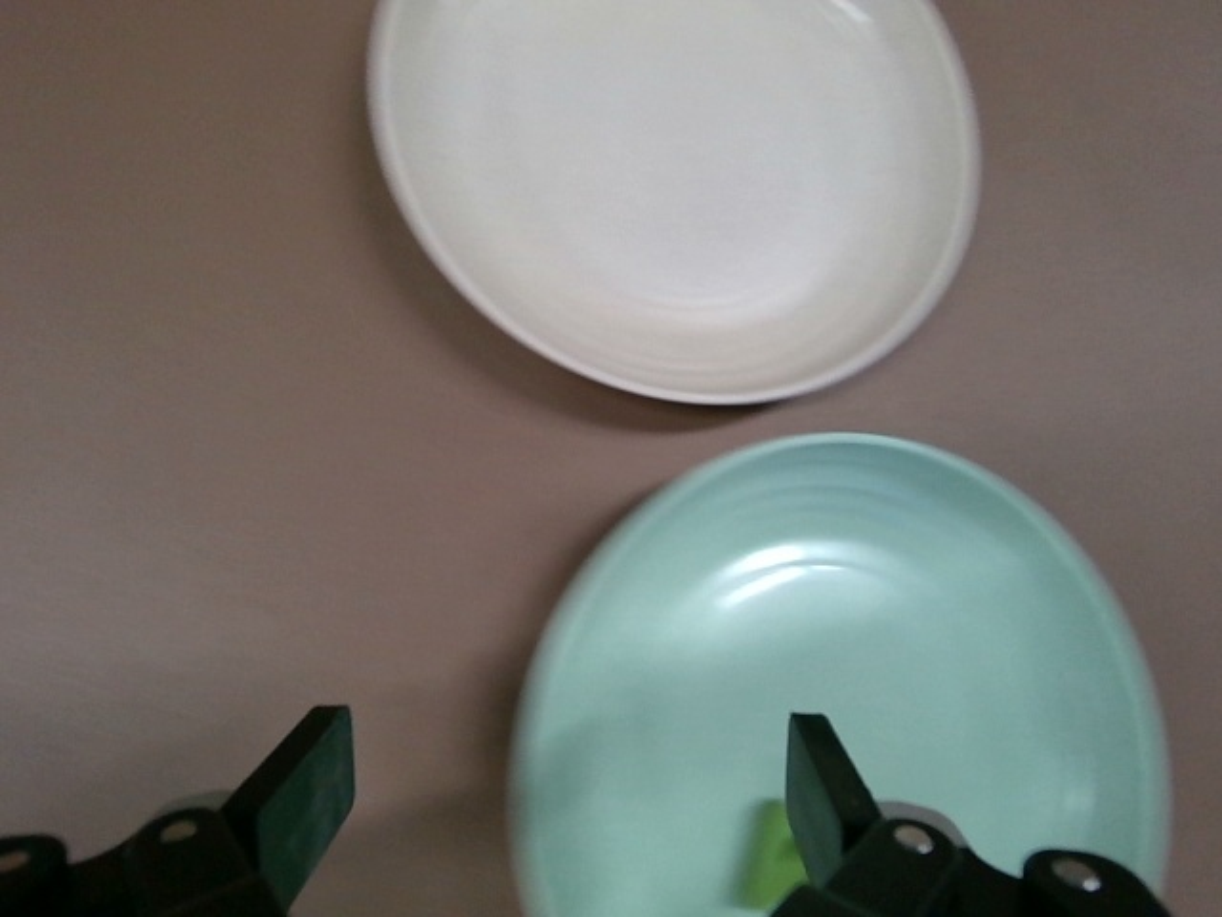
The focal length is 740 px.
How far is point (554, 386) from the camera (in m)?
0.24
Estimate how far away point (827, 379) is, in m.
0.23
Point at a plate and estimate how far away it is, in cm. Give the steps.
Pixel: (707, 201)
Opposite edges: (398, 201), (974, 201)
Apparent size = 974 - 398 = 576 px
Real size ≈ 18.8 cm
Depth = focal length × real size / apparent size = 740 × 18.8 / 576 = 24.2 cm
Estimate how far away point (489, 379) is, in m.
0.24
